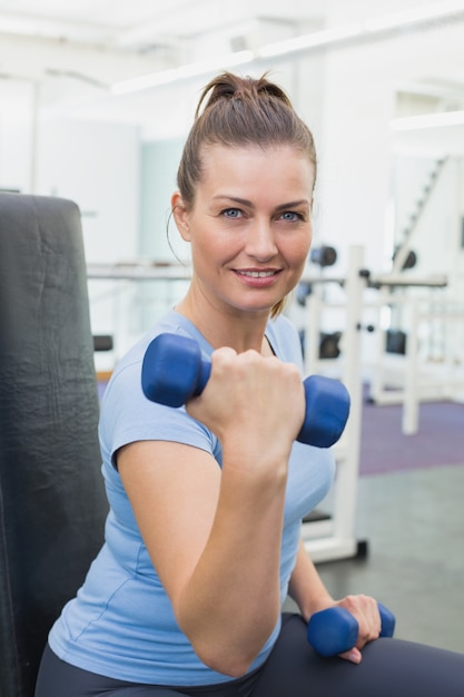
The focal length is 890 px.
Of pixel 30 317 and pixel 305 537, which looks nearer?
pixel 30 317

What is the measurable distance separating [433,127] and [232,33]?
260 cm

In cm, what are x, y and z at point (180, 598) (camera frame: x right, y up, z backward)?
(-4, -20, -72)

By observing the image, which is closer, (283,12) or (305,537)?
(305,537)

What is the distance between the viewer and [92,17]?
8.44 metres

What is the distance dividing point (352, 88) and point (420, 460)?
3787mm

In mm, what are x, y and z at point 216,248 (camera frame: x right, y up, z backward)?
(-17, 107, -958)

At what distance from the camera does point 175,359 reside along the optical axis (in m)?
0.62

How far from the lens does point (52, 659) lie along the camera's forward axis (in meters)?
0.99

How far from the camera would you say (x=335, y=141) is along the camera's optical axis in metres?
7.50

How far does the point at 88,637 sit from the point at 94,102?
29.5ft

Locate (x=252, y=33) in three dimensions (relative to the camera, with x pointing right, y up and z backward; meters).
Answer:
(0.14, 2.22, -6.26)

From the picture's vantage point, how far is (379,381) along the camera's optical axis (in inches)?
263

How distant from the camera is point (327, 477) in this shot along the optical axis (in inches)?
42.4

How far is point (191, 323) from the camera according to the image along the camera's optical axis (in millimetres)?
1032

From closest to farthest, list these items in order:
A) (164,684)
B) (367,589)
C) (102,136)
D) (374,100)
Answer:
(164,684) → (367,589) → (374,100) → (102,136)

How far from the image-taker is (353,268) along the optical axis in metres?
3.27

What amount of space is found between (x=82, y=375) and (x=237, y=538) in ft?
1.73

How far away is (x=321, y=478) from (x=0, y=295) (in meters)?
0.44

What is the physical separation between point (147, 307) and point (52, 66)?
98.6 inches

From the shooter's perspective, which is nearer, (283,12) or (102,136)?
(283,12)

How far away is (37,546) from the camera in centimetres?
105

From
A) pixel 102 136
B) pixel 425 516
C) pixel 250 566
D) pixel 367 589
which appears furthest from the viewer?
pixel 102 136
